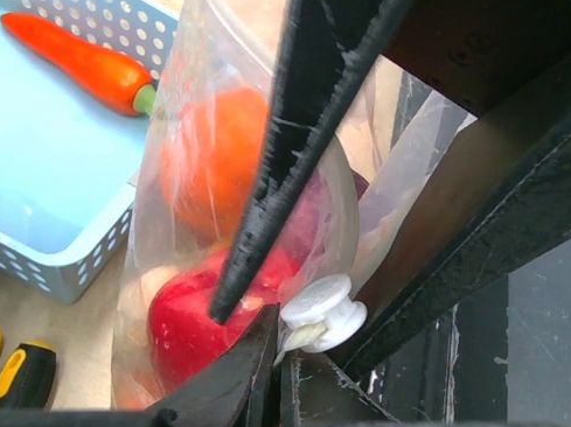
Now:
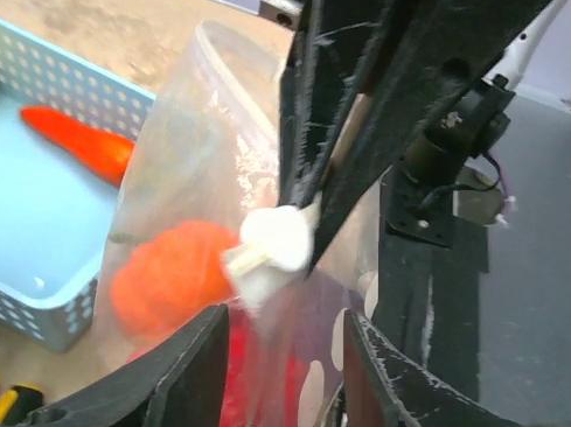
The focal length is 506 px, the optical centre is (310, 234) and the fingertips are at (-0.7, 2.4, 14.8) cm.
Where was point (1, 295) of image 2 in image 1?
[3, 246]
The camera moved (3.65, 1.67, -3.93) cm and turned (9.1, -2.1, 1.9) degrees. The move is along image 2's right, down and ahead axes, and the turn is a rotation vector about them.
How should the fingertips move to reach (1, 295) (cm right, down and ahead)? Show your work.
Match in image 1: (3, 246)
Lens distortion: small
With the camera's turn undone = (3, 246) rotated by (-9.1, 2.1, -1.9) degrees = (25, 336)
Parallax in y = 336 − 295 = 41 px
Pixels from centre = 336 − 234 = 102 px
Depth = (focal length × move down − pixels from centre × move ahead) / parallax = (506 × 1.67 − 102 × (-3.93)) / 41 = (845.02 − (-400.86)) / 41 = 1245.88 / 41 = 30.4 cm
Right of the camera ≈ -18.7 cm
Down from the camera ≈ 3.7 cm
From the fingertips = (right, down, depth) − fingertips = (-18.7, 3.7, 30.4) − (-0.7, 2.4, 14.8) = (-18.0, 1.3, 15.6) cm
Is that point where the fingertips would close? no
